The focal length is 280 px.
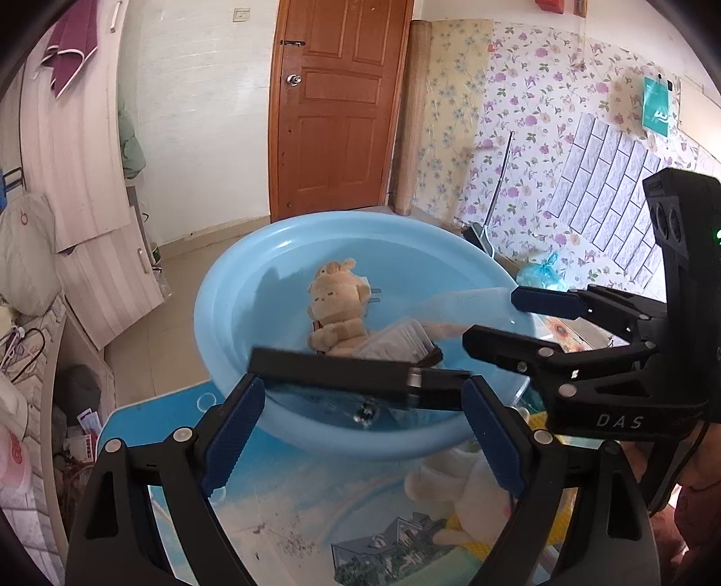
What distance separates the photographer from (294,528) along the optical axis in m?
0.137

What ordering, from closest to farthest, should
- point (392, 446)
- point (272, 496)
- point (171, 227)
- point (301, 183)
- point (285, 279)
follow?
point (392, 446) → point (272, 496) → point (285, 279) → point (171, 227) → point (301, 183)

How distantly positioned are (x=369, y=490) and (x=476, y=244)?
1415mm

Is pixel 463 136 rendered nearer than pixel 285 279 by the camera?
No

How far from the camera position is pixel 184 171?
3.492ft

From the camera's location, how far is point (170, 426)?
0.177m

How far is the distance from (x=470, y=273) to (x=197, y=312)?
233 mm

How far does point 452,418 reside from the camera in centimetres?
11.9

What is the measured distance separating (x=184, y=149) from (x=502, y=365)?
4.920 feet

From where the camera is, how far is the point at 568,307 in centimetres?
15.0

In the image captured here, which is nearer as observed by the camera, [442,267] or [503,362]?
[503,362]

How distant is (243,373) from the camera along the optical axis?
0.137m

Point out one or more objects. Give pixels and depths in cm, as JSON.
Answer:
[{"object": "counter", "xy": [148, 418], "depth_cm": 17.6}, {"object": "white plush toy", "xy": [460, 500], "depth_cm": 13.2}, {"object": "tan plush toy", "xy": [336, 306], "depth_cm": 21.5}]

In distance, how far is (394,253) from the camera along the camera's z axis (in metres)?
0.296

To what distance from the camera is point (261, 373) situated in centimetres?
12.9

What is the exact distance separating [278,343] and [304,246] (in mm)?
101

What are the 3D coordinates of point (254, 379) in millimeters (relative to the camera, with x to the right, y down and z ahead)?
(-44, 31, 103)

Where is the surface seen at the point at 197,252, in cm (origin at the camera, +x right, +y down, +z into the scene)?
(-90.5, -27.2, 130.6)
